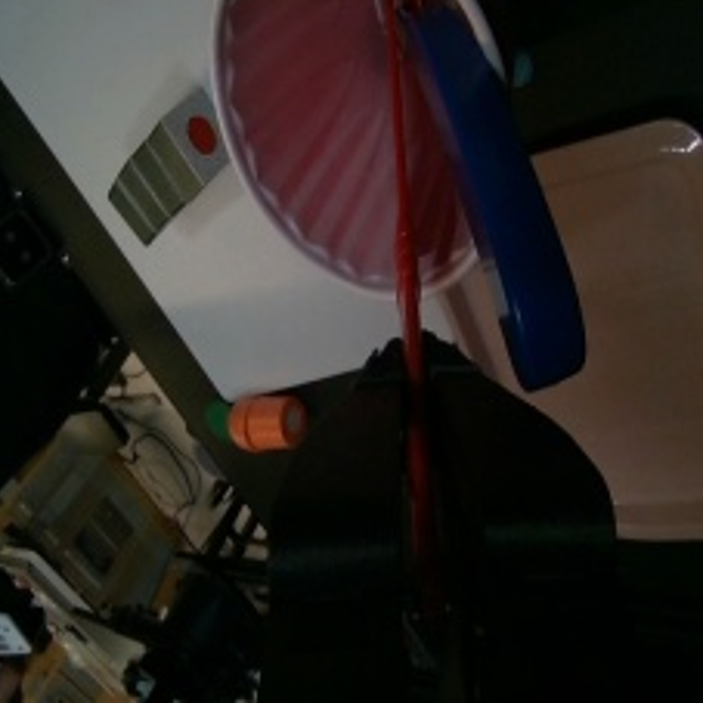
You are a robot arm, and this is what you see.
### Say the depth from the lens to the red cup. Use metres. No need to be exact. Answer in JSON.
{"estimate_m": 0.20}

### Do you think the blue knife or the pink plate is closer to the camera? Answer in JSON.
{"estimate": "blue knife"}

